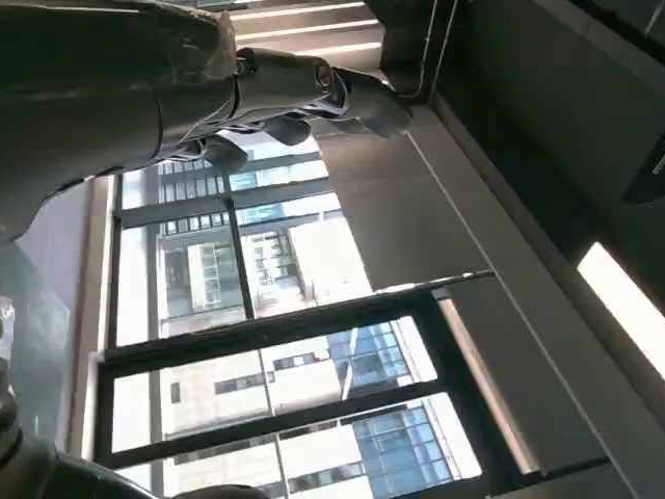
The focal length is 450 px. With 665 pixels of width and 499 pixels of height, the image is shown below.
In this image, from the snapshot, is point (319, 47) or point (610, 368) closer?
point (610, 368)

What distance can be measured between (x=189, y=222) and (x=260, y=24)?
5.181ft

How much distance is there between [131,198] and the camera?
127.04 inches

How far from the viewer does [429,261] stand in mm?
2845

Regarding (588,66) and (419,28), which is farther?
(419,28)

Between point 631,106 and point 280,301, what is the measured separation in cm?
215.6

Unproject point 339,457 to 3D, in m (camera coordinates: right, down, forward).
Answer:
(0.032, 1.110, 2.363)

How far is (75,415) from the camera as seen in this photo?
2.13m

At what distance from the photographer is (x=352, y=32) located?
327.2 cm

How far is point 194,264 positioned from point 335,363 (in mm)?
1189

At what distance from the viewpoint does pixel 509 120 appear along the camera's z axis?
3.16 meters

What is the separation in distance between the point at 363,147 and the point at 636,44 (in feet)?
5.95

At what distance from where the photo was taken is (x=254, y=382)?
8.437ft

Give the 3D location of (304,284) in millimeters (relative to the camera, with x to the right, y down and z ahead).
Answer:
(-189, 232, 2969)

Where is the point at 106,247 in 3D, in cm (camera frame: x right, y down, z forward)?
(-145.6, -1.0, 276.2)

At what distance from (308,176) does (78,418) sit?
218.6 cm

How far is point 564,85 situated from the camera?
8.388 ft

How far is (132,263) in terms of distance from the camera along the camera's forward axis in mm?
2990

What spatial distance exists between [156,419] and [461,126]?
273.2cm

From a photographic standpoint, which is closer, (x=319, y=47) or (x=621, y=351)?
(x=621, y=351)

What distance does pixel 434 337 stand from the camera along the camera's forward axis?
269.0cm
